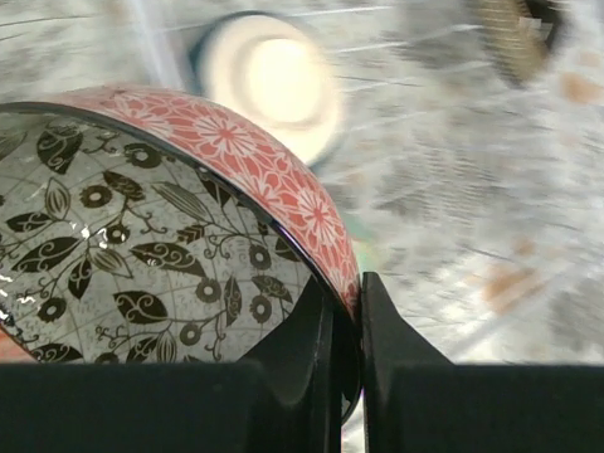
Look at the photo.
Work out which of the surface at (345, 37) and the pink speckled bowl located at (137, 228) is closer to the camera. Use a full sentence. Depth-wise, of the surface at (345, 37) and the pink speckled bowl located at (137, 228), the nearer is the pink speckled bowl located at (137, 228).
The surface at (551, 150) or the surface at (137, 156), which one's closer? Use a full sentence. Of the surface at (137, 156) and the surface at (551, 150), nearest the camera position is the surface at (137, 156).
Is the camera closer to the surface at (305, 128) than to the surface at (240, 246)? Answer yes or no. no
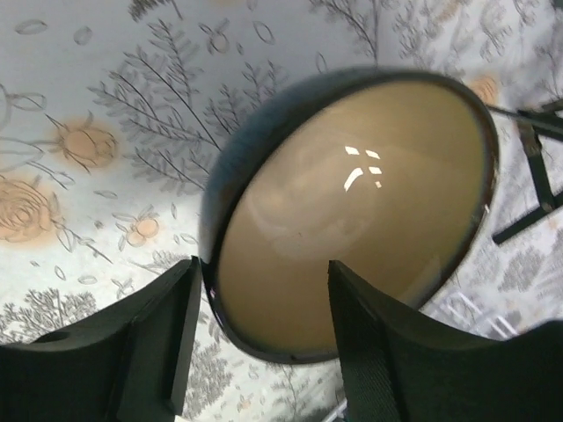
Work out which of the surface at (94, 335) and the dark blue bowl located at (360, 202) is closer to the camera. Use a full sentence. Depth-wise, of the surface at (94, 335) and the dark blue bowl located at (360, 202), the nearer is the surface at (94, 335).
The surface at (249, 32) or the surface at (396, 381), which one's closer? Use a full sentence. Of the surface at (396, 381) and the surface at (249, 32), nearest the camera position is the surface at (396, 381).
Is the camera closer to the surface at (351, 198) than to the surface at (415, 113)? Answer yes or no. no
